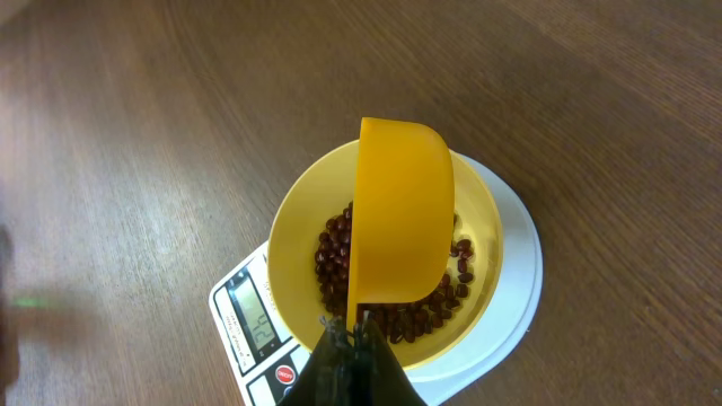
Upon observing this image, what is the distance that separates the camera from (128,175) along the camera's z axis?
0.395m

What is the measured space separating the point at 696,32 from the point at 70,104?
2.192 feet

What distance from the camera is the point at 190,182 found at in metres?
0.359

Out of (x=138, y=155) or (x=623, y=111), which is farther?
(x=138, y=155)

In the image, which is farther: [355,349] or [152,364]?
[152,364]

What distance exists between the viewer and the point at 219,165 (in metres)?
0.354

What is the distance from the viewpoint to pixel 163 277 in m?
0.326

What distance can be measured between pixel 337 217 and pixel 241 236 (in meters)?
0.125

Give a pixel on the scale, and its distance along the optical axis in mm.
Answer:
[253,327], 258 mm

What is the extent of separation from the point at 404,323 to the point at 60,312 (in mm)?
356

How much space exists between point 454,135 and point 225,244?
211 millimetres

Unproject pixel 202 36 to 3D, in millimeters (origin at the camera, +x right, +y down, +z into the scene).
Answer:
(-191, -204, 446)

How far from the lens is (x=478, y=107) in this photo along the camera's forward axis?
0.284 meters

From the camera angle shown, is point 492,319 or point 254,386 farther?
point 254,386

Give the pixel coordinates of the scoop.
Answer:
[401, 214]

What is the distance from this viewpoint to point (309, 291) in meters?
0.206

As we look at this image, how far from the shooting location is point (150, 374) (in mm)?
293

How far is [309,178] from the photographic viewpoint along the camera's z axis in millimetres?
210

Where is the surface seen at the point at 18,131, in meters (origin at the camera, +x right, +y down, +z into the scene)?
(-0.479, -0.100, 0.512)
